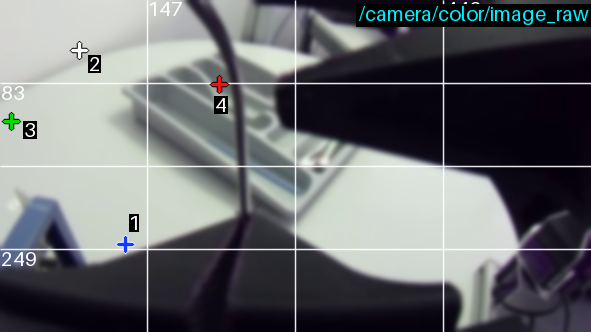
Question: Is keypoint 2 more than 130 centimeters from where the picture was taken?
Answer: No.

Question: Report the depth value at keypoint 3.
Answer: Approx. 46.4 centimeters.

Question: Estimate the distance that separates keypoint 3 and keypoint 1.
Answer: Approx. 34.8 centimeters.

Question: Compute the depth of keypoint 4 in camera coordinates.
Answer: Approx. 68.9 centimeters.

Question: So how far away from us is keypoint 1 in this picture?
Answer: Approx. 38.3 centimeters.

